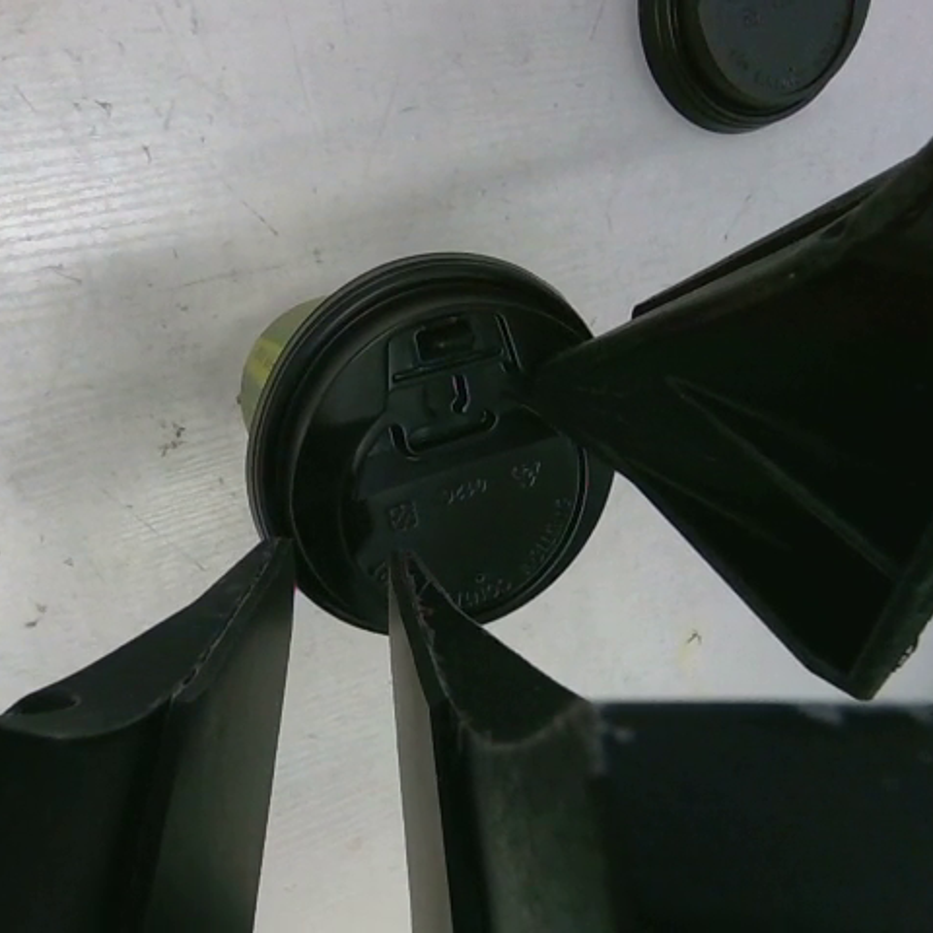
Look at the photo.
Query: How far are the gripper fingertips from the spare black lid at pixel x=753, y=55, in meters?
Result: Roughly 0.258 meters.
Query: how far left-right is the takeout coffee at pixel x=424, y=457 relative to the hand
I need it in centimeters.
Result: Right by 1.8 centimeters.
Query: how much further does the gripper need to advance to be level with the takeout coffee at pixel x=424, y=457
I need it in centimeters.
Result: Roughly 2.7 centimeters.
